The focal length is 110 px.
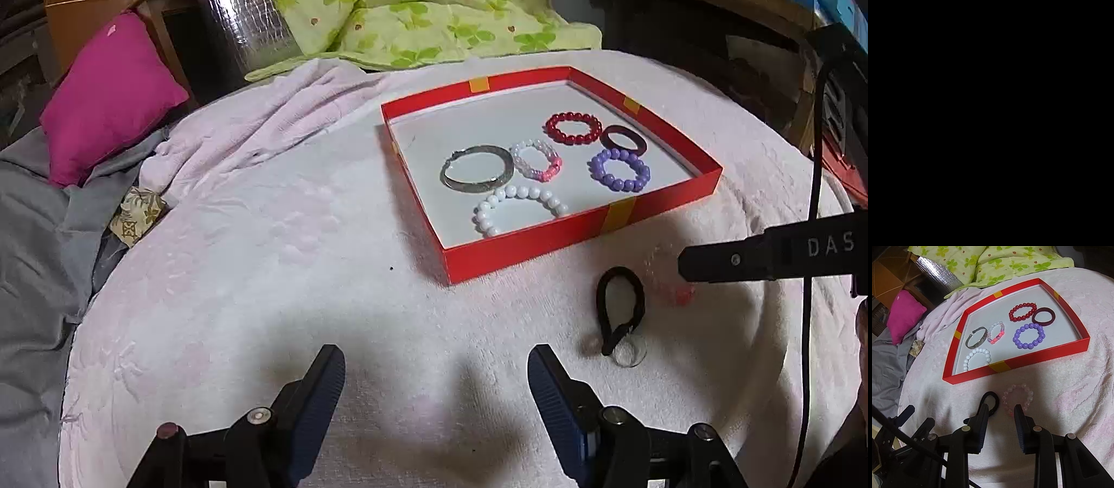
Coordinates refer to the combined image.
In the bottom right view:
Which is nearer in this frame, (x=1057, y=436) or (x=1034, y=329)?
(x=1057, y=436)

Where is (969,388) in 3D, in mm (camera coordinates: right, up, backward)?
(-45, -40, -212)

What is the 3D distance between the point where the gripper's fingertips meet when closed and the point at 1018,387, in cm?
4.7

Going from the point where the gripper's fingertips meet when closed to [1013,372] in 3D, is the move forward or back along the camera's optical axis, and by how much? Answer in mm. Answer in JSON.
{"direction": "forward", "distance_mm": 50}

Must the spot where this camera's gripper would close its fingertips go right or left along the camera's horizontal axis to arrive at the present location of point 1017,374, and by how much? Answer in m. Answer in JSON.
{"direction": "right", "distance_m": 0.028}

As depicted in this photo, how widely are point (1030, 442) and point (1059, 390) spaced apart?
89 mm

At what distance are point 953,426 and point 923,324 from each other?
66.8 cm

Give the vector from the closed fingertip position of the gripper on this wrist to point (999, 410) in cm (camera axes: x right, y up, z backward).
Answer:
(0.1, -1.4, -3.2)

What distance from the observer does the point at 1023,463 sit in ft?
0.335

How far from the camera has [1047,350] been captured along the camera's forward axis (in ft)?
0.439

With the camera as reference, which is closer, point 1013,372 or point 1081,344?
point 1081,344

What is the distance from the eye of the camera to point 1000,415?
15.3 centimetres

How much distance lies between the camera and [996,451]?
12.9cm

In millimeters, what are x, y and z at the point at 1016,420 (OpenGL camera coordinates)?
(21, -48, -94)

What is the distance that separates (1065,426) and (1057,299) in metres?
0.239

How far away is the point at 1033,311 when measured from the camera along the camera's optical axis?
209 millimetres

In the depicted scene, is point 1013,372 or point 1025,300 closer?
point 1013,372

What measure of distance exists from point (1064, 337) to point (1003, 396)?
0.135 m

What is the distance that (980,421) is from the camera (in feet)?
0.285

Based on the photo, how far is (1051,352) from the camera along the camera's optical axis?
137 mm

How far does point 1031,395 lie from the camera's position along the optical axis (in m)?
0.143

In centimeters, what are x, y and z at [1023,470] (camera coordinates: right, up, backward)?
(3.6, -12.9, -9.6)

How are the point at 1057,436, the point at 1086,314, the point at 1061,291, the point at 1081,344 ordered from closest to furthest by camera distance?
the point at 1057,436 < the point at 1081,344 < the point at 1086,314 < the point at 1061,291

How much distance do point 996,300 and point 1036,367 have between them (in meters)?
0.272

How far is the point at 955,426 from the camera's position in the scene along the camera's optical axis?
0.186 meters

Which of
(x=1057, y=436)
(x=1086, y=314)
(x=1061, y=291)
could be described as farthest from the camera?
(x=1061, y=291)

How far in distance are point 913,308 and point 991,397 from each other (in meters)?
0.846
